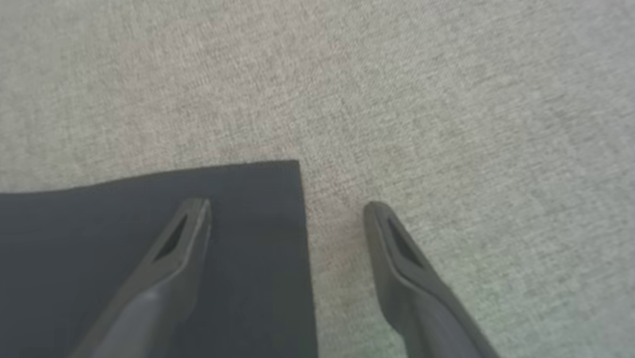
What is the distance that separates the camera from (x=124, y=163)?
112 millimetres

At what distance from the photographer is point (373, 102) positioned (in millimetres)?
115

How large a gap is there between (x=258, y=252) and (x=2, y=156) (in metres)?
0.091

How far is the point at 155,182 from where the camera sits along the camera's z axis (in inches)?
4.28

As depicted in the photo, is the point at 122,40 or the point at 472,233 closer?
the point at 472,233

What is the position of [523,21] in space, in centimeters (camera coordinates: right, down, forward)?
(6.1, -4.7, 12.1)

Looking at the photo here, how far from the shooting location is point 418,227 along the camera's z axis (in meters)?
0.103

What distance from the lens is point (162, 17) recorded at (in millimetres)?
128

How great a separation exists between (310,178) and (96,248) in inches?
2.49

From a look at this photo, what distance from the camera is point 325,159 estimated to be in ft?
0.363

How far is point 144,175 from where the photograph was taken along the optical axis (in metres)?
0.110

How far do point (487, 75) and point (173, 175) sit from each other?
0.309 feet

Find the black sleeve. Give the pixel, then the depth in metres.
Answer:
[30, 282], 0.100 metres

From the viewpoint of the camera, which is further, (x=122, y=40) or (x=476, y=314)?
(x=122, y=40)

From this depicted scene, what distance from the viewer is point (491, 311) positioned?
0.319 feet

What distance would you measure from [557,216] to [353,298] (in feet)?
0.180

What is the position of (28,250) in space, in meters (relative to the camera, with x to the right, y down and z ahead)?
(-0.083, 0.021, 0.103)
